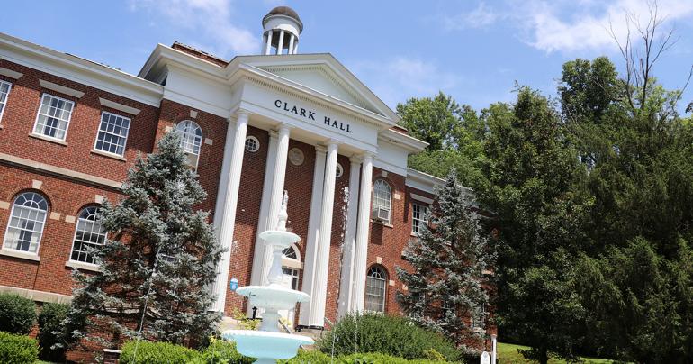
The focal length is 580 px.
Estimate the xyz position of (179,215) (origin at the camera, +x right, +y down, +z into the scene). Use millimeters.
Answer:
(-5129, 1037, 17750)

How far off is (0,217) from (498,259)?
20.2 metres

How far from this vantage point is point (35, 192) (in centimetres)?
1955

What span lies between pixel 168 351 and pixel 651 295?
1483 centimetres

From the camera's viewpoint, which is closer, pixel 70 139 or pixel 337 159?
pixel 70 139

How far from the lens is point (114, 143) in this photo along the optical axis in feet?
70.4

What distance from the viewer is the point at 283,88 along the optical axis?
2345 centimetres

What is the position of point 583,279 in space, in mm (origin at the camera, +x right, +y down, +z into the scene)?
(8292, 3414, 20203)

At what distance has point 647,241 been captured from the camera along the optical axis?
800 inches

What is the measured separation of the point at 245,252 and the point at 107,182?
5.76 meters

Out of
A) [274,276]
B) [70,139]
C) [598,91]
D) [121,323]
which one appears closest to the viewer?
[274,276]

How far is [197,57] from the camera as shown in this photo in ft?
76.2

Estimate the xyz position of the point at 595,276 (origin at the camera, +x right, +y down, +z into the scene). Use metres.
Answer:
(8.53, 3.22, 19.80)

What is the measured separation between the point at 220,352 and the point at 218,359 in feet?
2.50

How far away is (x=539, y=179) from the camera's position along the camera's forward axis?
26906 mm

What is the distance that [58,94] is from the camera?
2072 centimetres

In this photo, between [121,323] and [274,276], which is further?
[121,323]

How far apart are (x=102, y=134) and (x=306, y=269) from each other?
9.50 meters

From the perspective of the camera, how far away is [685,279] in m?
18.1

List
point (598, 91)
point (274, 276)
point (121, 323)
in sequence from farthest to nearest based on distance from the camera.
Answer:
point (598, 91), point (121, 323), point (274, 276)

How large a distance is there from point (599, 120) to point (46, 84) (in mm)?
33194

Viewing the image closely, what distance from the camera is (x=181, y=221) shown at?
17.7m

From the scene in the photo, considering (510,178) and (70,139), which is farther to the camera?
(510,178)
